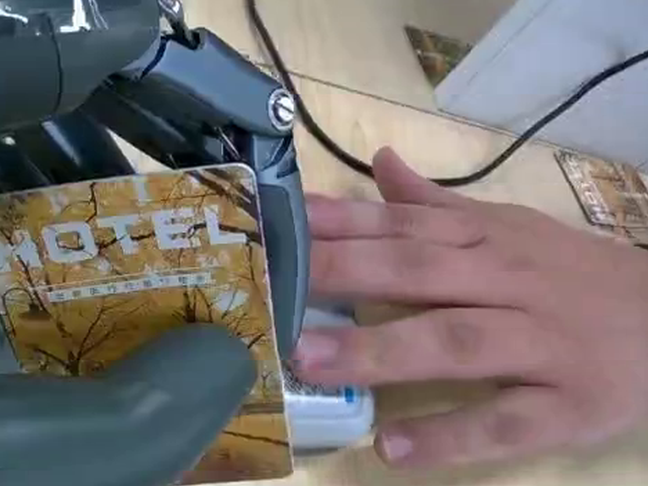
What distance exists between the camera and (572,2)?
1.110ft

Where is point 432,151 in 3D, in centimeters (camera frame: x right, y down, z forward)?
(6.6, -5.7, 38.9)

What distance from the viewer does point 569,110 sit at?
419 mm

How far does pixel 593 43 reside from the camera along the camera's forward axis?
0.367 meters

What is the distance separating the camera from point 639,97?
41.3 cm

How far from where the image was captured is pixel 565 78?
390 mm

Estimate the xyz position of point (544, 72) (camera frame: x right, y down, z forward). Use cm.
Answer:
(13.2, -10.4, 38.5)

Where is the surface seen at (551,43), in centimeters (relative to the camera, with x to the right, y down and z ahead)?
(12.9, -11.5, 36.4)

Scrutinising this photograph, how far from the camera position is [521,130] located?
1.421 feet

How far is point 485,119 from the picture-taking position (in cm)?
42.1

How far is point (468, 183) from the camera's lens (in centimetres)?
38.6

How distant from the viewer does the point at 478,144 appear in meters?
0.416
